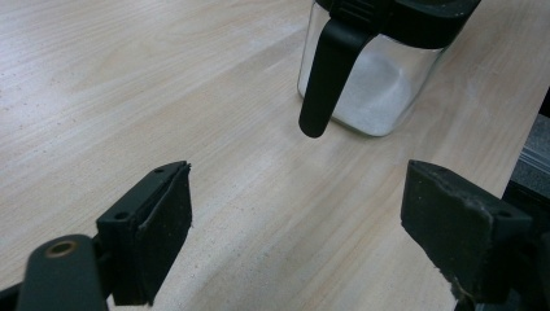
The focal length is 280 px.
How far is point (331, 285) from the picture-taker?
128 millimetres

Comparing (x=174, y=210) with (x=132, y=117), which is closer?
(x=174, y=210)

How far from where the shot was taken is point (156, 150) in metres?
0.163

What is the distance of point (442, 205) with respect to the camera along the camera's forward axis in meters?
0.076

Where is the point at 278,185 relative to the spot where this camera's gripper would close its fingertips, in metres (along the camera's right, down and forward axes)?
(-0.008, 0.009, 0.043)

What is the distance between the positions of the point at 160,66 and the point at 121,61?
29 mm

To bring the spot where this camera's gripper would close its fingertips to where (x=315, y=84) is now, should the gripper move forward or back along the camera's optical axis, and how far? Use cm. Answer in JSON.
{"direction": "forward", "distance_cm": 2.4}

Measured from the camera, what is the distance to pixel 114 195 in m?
0.145

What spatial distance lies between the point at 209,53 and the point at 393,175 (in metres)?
0.162

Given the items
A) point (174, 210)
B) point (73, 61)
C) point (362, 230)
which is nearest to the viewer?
point (174, 210)

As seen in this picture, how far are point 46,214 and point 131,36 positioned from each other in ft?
0.502

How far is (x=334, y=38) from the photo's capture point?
0.399 feet

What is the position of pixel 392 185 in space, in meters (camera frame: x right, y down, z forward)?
(0.068, 0.018, 0.163)

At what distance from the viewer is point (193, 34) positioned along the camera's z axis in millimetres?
234

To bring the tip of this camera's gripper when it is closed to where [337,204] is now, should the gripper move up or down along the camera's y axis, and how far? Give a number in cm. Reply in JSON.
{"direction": "down", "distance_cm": 1.9}

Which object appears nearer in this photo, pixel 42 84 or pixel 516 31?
pixel 42 84

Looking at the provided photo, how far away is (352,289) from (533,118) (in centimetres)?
20.0

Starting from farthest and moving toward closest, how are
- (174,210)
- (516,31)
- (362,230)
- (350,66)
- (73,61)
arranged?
(516,31)
(73,61)
(362,230)
(350,66)
(174,210)

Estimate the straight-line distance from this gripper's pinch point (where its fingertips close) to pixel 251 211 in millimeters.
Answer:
45

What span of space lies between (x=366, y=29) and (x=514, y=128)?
0.526 ft

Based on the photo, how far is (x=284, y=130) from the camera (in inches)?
7.12

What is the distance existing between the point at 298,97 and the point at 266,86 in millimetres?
25

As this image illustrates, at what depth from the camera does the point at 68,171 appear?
15.0 centimetres

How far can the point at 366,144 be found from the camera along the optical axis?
0.180 meters

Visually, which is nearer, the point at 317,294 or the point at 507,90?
the point at 317,294

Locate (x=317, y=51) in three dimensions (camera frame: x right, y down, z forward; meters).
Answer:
(0.019, -0.048, 0.129)

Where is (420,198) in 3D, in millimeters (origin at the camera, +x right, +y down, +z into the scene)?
(44, 13, 84)
